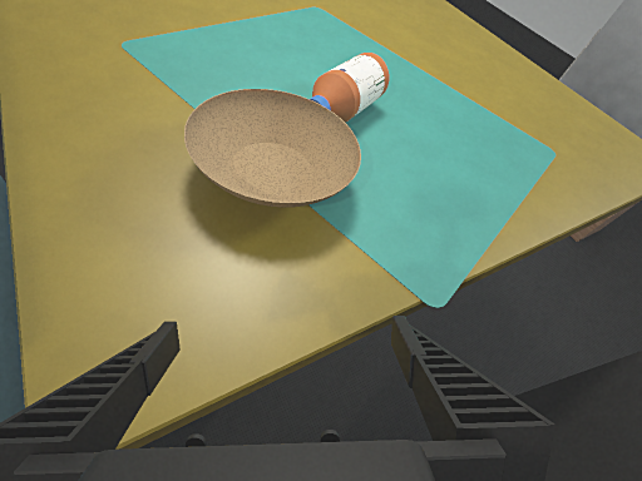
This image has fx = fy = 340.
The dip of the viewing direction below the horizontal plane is 51 degrees.
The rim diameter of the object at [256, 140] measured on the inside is 17 centimeters.
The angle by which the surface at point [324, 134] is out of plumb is 46 degrees.
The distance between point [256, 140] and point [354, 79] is 14 centimeters.
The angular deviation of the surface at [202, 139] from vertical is 44 degrees.
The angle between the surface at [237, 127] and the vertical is 51 degrees.
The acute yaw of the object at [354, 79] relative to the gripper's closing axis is 54 degrees.
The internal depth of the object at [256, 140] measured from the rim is 4 centimeters.
